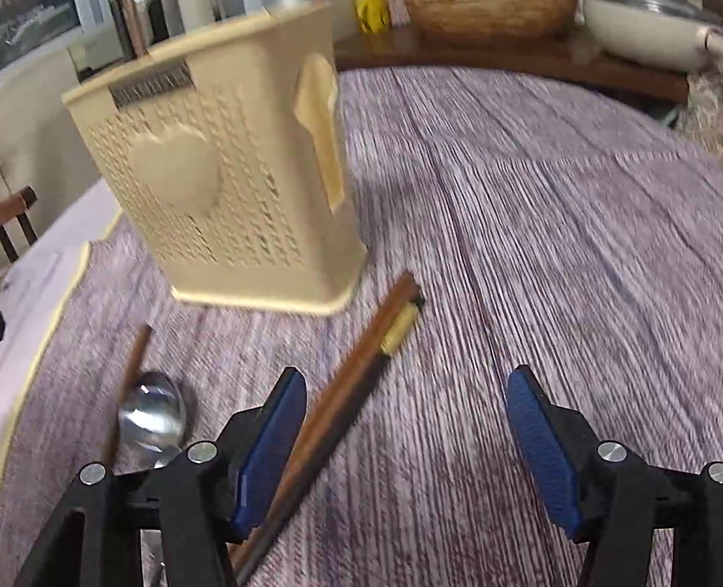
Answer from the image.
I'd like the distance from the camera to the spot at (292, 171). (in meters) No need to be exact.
0.16
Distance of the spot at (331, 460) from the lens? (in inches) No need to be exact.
6
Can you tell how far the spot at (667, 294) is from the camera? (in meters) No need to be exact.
0.18
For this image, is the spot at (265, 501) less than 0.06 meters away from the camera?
no
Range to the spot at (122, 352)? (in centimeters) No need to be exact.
23
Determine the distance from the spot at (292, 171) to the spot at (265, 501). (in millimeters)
125
